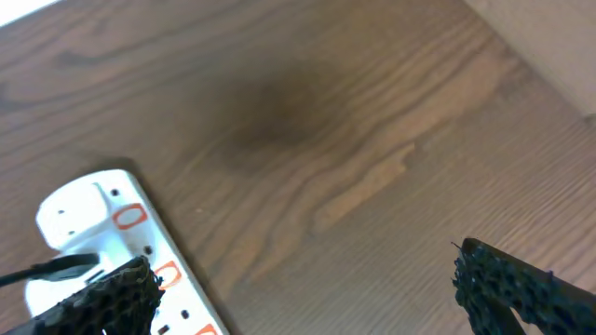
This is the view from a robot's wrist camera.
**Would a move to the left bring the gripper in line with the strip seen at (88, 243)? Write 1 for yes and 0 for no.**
1

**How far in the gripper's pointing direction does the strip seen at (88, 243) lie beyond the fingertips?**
About 103 millimeters.

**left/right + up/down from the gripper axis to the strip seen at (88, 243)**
151 millimeters to the left and 71 millimeters down.

